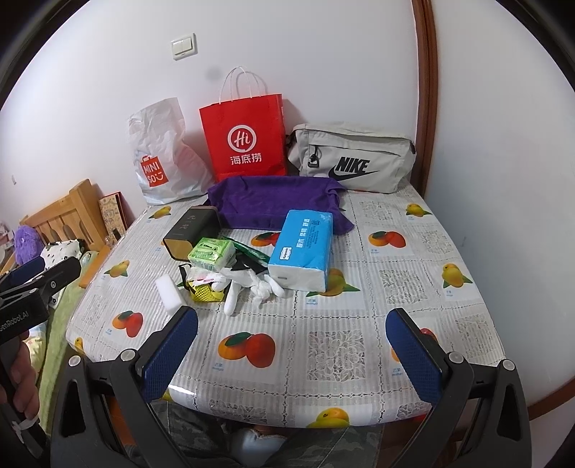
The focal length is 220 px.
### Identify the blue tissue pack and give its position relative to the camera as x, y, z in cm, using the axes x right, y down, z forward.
0.9, 2.8, 33.0

